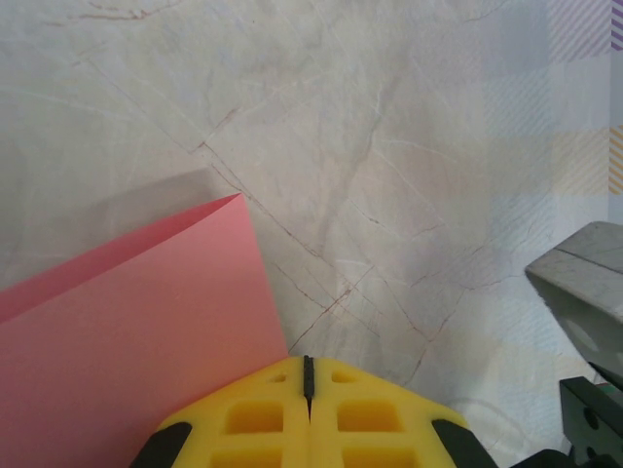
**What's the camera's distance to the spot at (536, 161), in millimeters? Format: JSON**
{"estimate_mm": 236}

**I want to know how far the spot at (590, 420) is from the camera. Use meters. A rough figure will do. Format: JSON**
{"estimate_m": 0.12}

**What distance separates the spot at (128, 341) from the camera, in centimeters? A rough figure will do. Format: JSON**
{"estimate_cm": 7}

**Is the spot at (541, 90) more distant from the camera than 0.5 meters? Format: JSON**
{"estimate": false}

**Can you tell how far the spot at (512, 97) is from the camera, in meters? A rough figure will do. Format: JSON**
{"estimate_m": 0.20}

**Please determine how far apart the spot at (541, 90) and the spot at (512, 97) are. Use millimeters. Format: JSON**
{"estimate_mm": 56}

